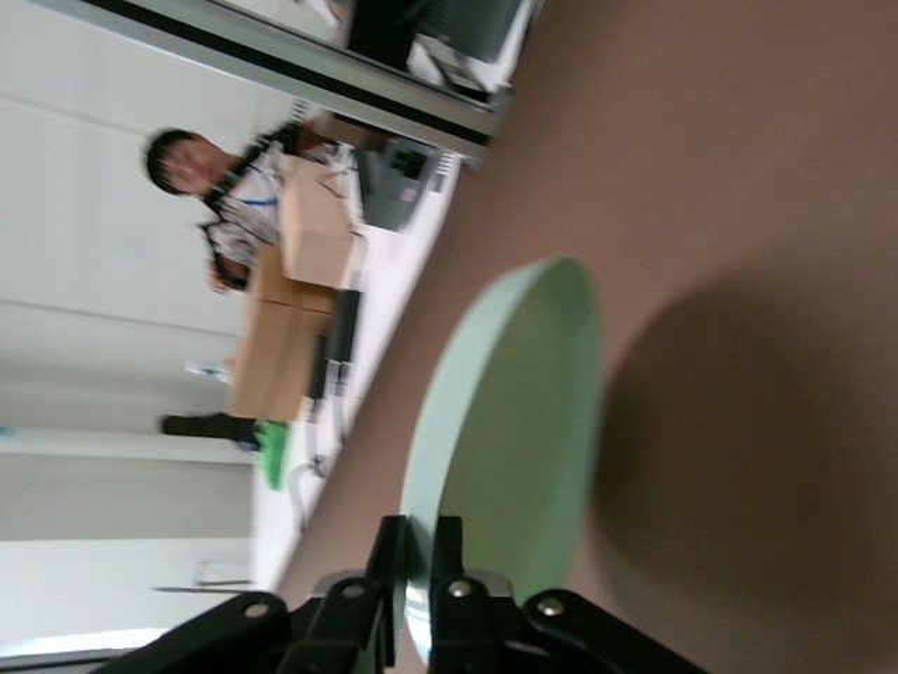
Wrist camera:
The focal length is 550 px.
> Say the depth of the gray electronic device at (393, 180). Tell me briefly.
Roughly 24.2 inches from the viewpoint.
